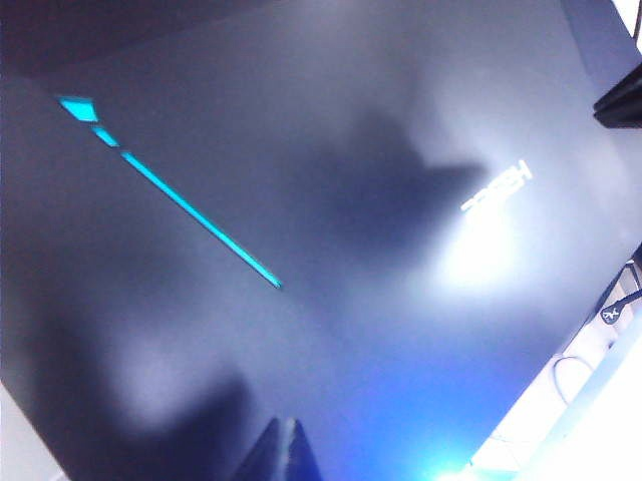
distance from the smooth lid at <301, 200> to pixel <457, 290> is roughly 7.3 cm
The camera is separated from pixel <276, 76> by 16.5 cm.
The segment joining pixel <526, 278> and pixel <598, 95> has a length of 13.0 cm.
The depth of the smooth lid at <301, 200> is 15.9 cm.
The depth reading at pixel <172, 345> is 13.0 cm.
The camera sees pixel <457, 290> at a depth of 18.1 cm.
